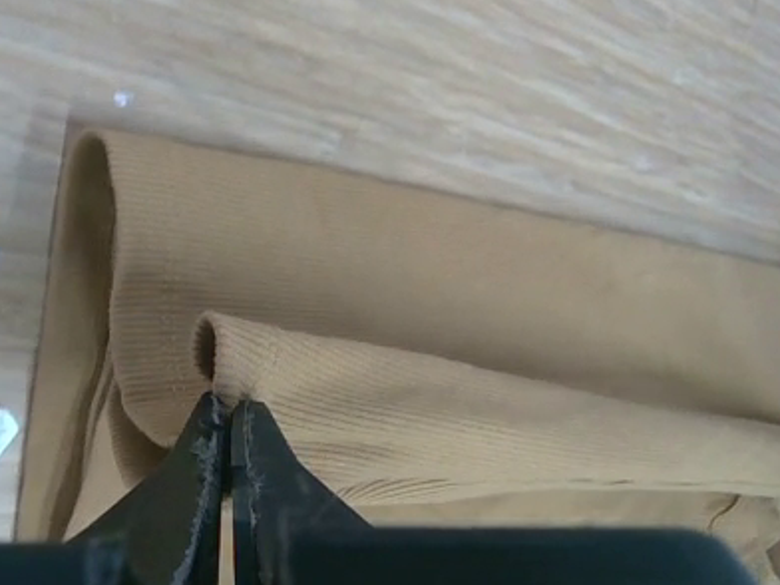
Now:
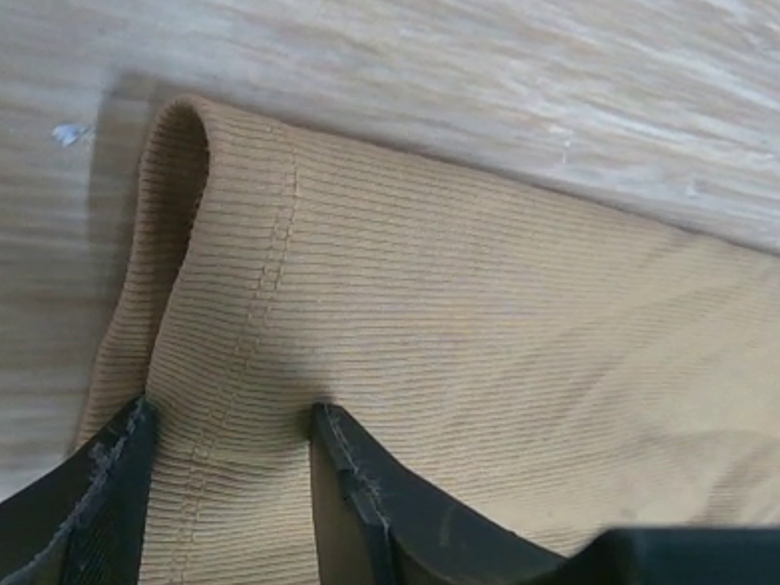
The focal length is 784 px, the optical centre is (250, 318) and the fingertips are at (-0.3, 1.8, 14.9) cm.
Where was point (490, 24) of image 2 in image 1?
[397, 51]
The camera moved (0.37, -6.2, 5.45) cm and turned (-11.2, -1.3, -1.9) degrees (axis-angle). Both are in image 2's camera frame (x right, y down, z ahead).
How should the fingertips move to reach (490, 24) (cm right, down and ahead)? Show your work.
In image 1: (397, 51)
Lens distortion: small
With the camera's turn undone = (397, 51) rotated by (11.2, 1.3, 1.9) degrees = (442, -131)
Disparity in y = -131 - 24 = -155 px
Pixels from centre = -131 - 318 = -449 px
Depth = (focal length * move down - pixels from centre * move ahead) / disparity = (784 * (-6.2) - (-449) * 5.45) / (-155) = (-4860.8 - (-2447.05)) / (-155) = -2413.75 / (-155) = 15.6 cm
Right of the camera = (x - centre x) * depth / focal length = (490 - 250) * 15.6 / 784 = 4.8 cm
Down from the camera = (y - centre y) * depth / focal length = (24 - 318) * 15.6 / 784 = -5.8 cm
From the fingertips = (right, down, depth) - fingertips = (4.8, -5.8, 15.6) - (-0.3, 1.8, 14.9) = (5.1, -7.6, 0.7) cm
Between the fingers? no
